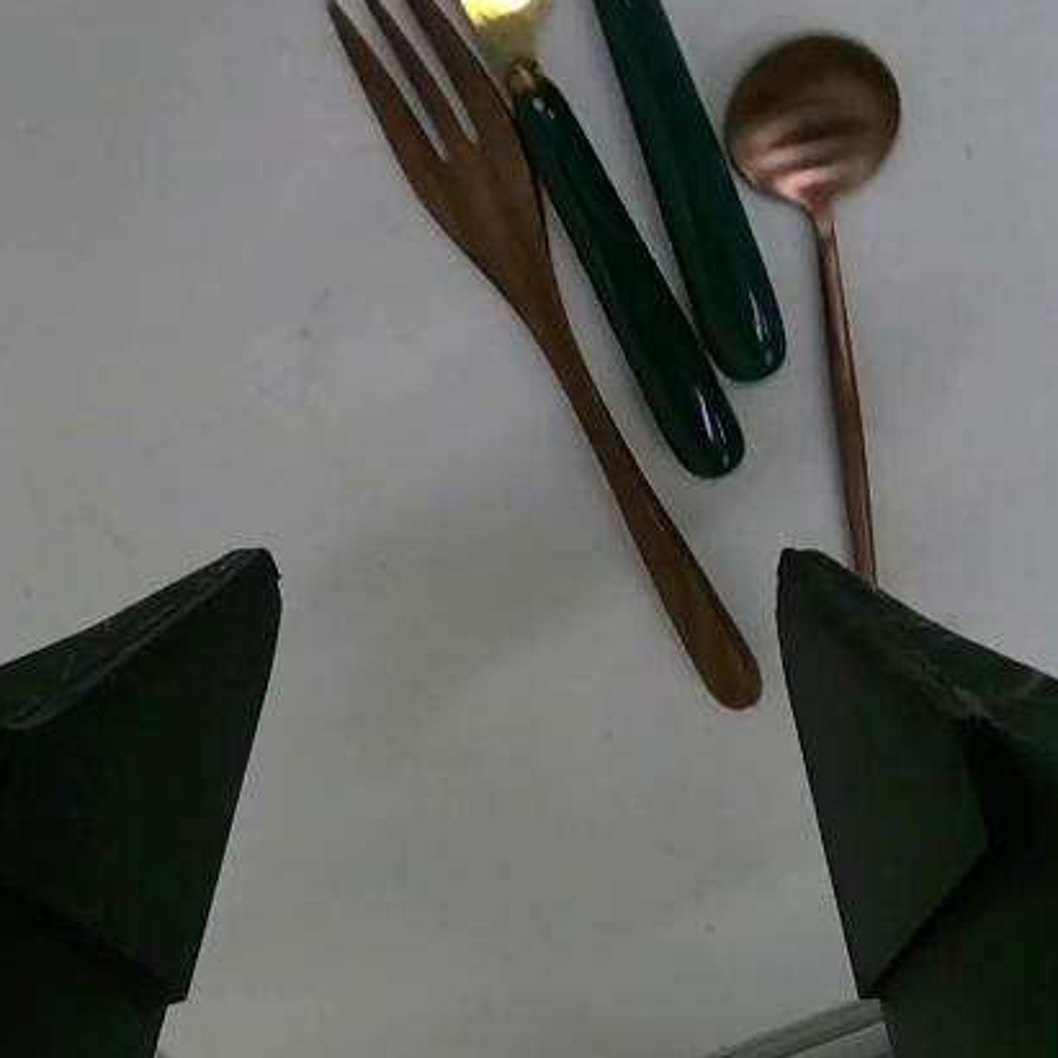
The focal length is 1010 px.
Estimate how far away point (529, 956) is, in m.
0.265
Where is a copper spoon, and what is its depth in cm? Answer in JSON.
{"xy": [812, 124], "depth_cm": 17.7}
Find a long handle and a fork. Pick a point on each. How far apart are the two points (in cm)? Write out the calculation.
Long handle: at (724, 279), depth ≈ 18.7 cm
Fork: at (480, 191), depth ≈ 19.6 cm
Gap in the image plane ≈ 5.0 cm
Depth gap = 19.6 − 18.7 = 0.9 cm
Total distance = √(gap in the image plane² + depth gap²) = √(5.0² + 0.9²) = 5.1 cm
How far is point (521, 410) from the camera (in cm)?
21.2
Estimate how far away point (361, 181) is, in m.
0.202
